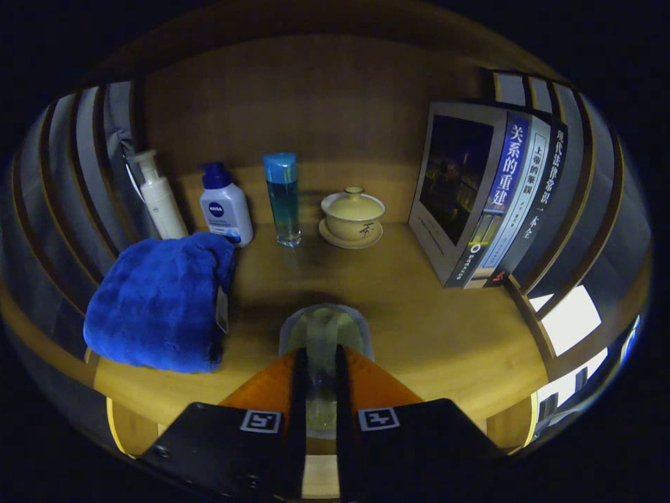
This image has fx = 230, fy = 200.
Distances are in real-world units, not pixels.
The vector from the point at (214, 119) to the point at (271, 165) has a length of 5.6 in.
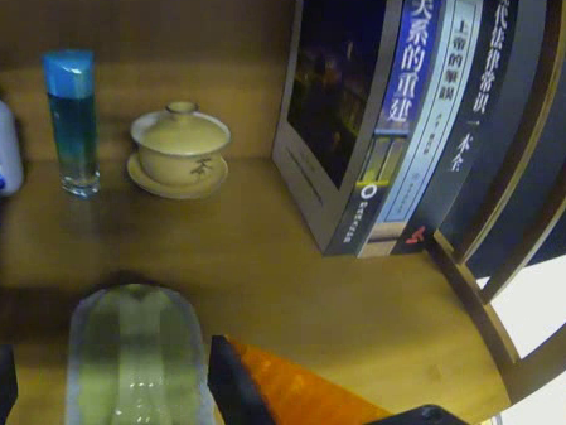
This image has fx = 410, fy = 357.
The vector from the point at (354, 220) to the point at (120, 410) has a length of 8.9 in.
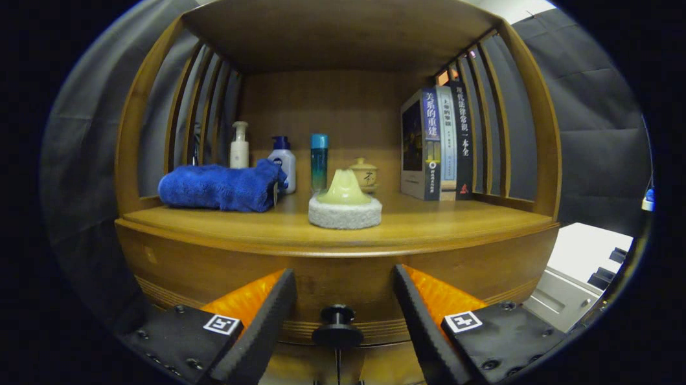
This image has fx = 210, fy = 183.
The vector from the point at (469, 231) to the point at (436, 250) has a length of 1.9 in.
